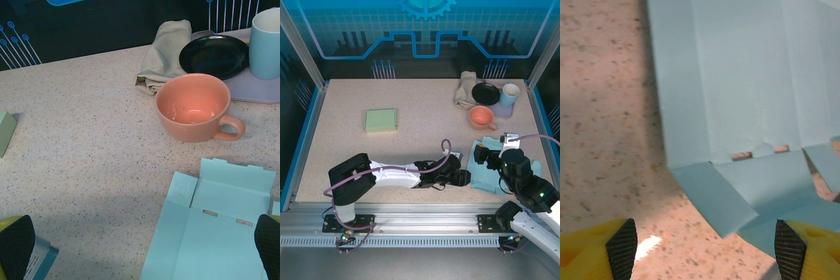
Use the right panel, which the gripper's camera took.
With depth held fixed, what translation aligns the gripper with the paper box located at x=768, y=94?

Shift 4.9 cm to the right and 1.2 cm up.

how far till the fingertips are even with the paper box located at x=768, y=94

Estimated 13.2 cm.

